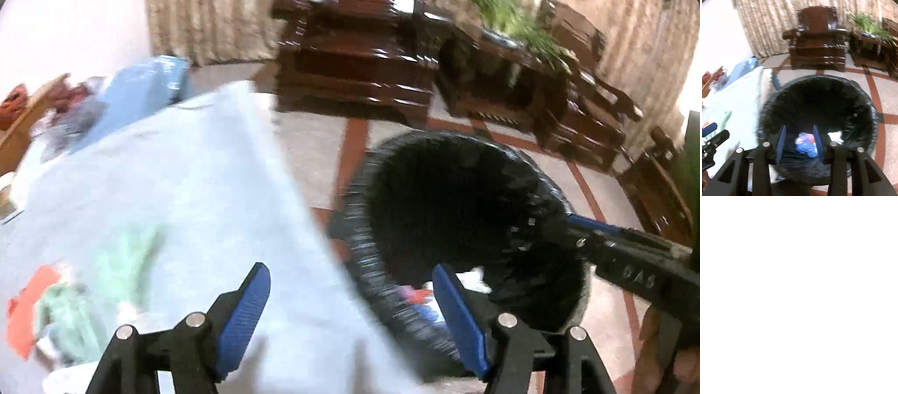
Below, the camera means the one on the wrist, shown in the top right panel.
Q1. For this image, determine the depth of pixel [844, 123]. Report lengths in inches. Leave out the unit.
A1. 12.4

Q2. What's the camera's distance to the polished dark wooden armchair near [819, 44]? Report lengths in inches. Leave out the unit.
A2. 43.5

Q3. i need the depth for pixel [808, 84]
Report lengths in inches. Leave out the unit.
A3. 13.1

Q4. If I'm looking through this camera, how far away is pixel [840, 135]? Report lengths in inches. Leave out the unit.
A4. 13.3

Q5. How much distance separates the camera from pixel [831, 38]? Report lengths in inches. Leave out the unit.
A5. 49.8

